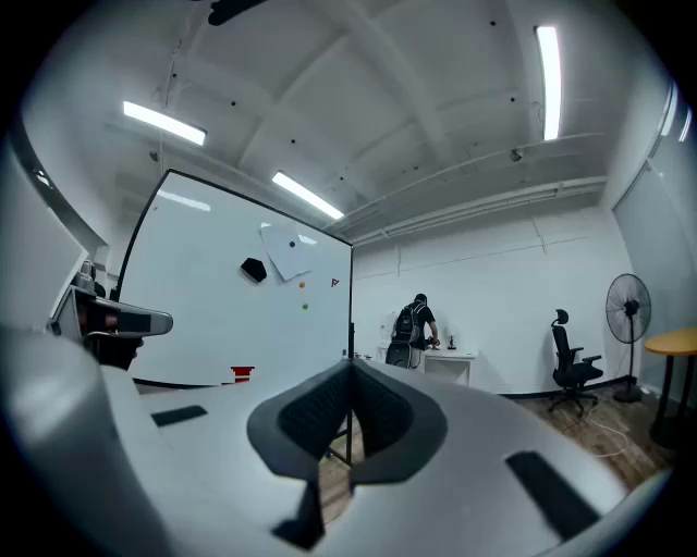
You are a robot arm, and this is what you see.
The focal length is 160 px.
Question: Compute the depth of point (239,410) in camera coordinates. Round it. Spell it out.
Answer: fifty-two centimetres

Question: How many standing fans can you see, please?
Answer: One

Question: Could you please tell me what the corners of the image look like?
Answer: Dark, with heavy vignetting

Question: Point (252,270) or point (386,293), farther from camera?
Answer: point (386,293)

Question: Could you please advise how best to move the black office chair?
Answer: Roll it gently on its casters

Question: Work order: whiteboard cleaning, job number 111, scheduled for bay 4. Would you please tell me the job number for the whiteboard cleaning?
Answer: 111

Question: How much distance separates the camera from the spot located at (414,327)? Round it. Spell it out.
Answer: one hundred ninety-eight centimetres

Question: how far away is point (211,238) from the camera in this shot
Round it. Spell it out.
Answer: fifty-nine centimetres

